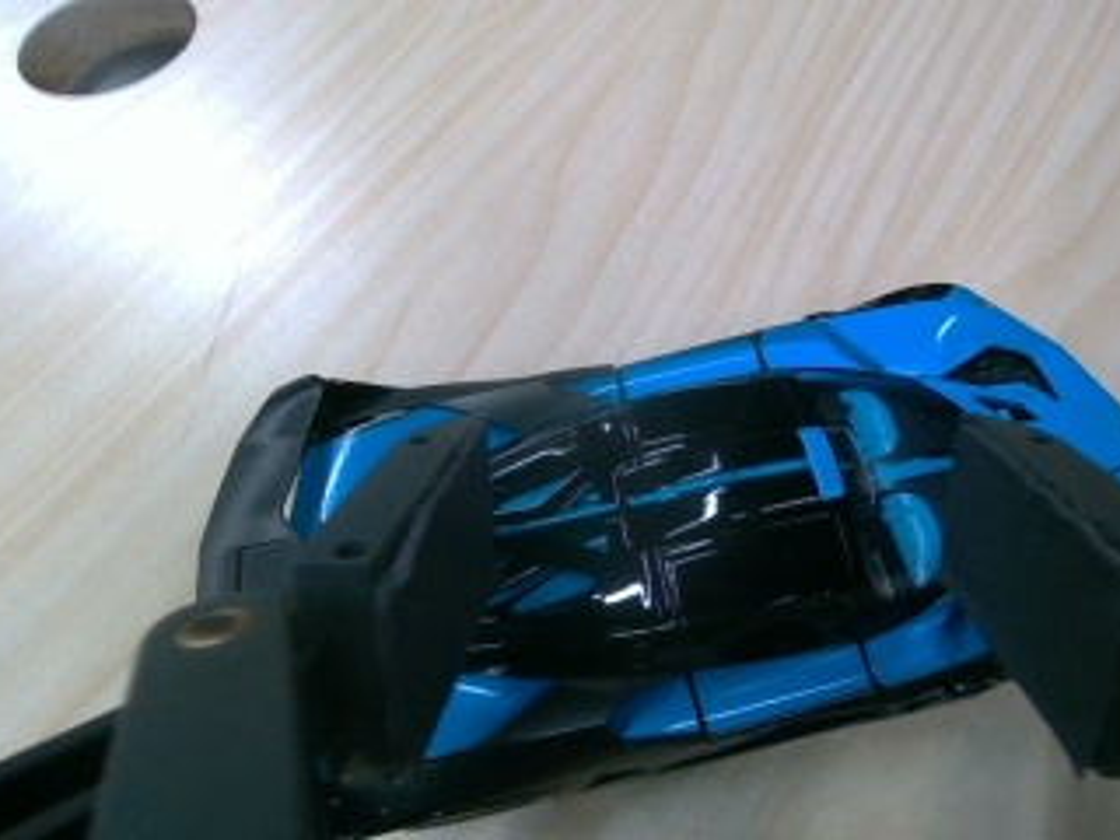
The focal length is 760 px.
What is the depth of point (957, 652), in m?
0.11
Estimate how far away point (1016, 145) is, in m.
0.19
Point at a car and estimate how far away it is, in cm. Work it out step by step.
Position in the image: (715, 614)
Opposite edges: (654, 359), (714, 753)
Span in the image = √((714 − 654)² + (753 − 359)²) = 399 px
Actual span ≈ 6.2 cm
Distance from the camera = focal length × actual span ÷ span in the image = 760 × 6.2 ÷ 399 = 11.8 cm
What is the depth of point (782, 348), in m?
0.13
